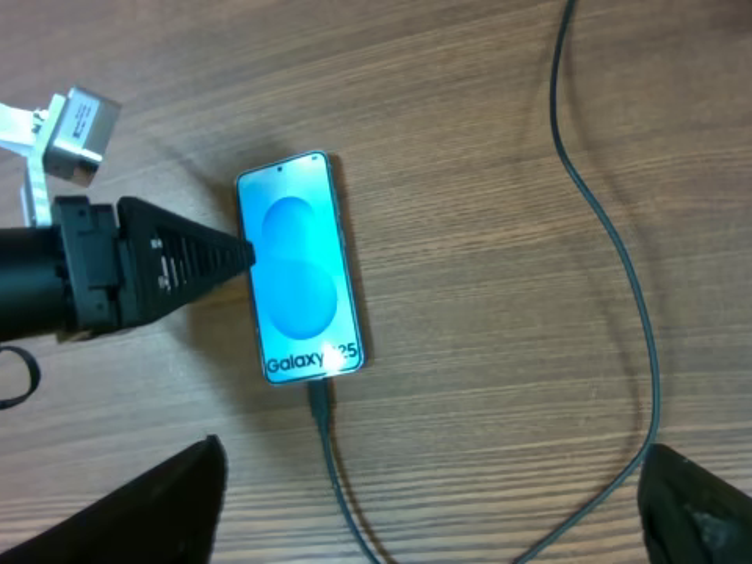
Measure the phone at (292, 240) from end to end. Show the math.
Real size: about 14.4 cm
Opposite edges: (279, 164), (316, 377)
Apparent size = sqrt((316 - 279)^2 + (377 - 164)^2) = 216 px
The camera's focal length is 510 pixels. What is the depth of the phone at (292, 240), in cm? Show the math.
Depth = focal length * real size / apparent size = 510 * 14.4 / 216 = 34.0 cm
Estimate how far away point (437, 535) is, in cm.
30.6
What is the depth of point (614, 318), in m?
0.297
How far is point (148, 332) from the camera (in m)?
0.360
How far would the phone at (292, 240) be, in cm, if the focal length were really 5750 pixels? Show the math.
Depth = focal length * real size / apparent size = 5750 * 14.4 / 216 = 383.3 cm
